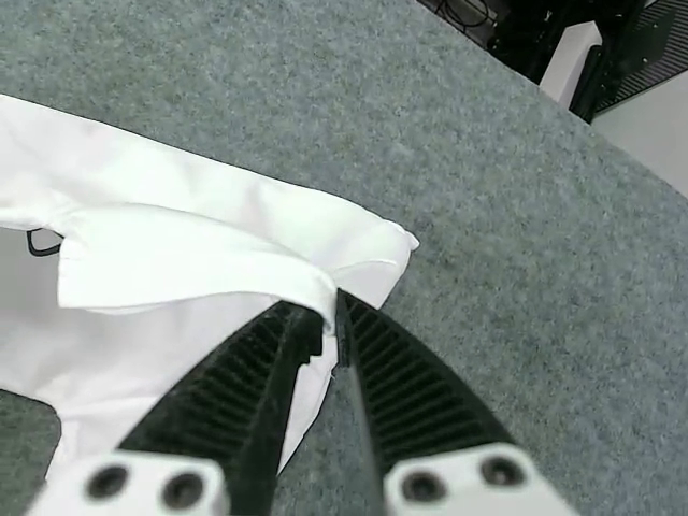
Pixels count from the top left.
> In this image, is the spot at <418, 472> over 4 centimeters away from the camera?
Yes.
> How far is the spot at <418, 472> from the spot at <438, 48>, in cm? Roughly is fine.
~36 centimeters.
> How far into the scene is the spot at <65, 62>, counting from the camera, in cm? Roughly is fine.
~30 centimeters.
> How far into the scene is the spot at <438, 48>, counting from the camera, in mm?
~370 millimeters.
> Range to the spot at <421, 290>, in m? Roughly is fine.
~0.34 meters.
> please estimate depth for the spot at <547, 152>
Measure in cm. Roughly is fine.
~38 centimeters.
